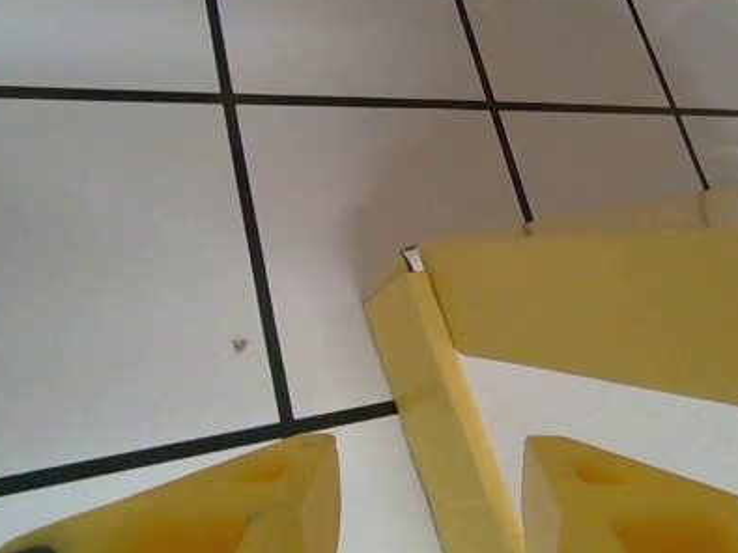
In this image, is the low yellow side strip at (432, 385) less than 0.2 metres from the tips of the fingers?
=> Yep
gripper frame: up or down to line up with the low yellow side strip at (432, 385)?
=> Down
